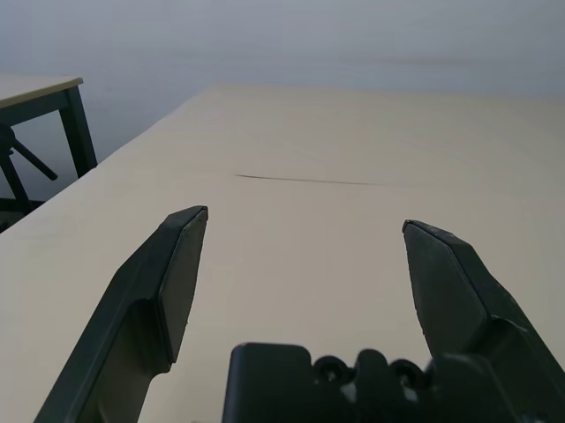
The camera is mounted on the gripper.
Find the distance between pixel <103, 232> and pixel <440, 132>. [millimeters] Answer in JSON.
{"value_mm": 472}
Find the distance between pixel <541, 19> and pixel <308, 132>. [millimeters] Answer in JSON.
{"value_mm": 583}
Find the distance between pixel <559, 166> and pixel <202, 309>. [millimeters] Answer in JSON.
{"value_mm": 432}
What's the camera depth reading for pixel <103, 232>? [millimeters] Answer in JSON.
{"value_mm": 322}
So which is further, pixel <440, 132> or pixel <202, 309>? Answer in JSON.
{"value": "pixel <440, 132>"}
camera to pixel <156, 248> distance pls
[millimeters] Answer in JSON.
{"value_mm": 90}
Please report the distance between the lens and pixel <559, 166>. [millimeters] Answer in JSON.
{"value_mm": 406}
